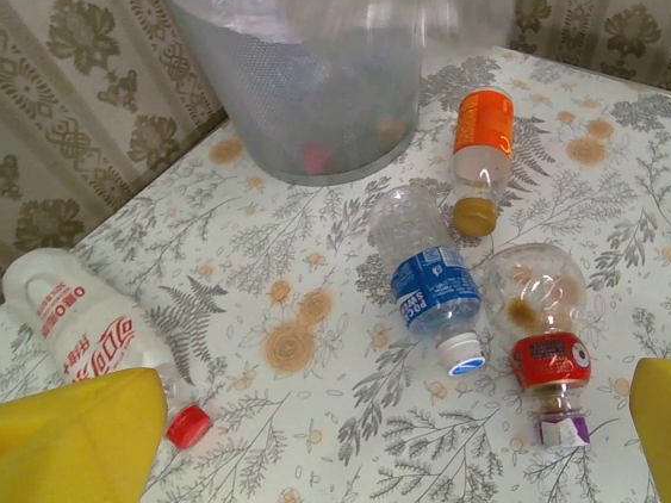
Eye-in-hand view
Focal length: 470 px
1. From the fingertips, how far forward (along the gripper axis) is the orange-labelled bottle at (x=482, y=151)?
about 35.5 centimeters
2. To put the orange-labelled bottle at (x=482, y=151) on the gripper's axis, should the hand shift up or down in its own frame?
down
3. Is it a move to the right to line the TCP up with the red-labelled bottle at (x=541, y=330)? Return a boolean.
true
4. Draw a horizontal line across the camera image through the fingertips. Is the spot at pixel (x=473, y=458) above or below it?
below
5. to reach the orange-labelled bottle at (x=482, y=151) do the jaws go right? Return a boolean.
true
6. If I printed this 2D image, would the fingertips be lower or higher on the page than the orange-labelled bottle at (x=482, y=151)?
lower
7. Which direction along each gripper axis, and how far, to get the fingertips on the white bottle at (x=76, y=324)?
25.0 centimeters left, 16.7 centimeters down, 22.5 centimeters forward
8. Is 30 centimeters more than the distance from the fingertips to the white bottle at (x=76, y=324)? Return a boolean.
false
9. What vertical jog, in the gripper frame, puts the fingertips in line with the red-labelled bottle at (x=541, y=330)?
15.6 centimeters down
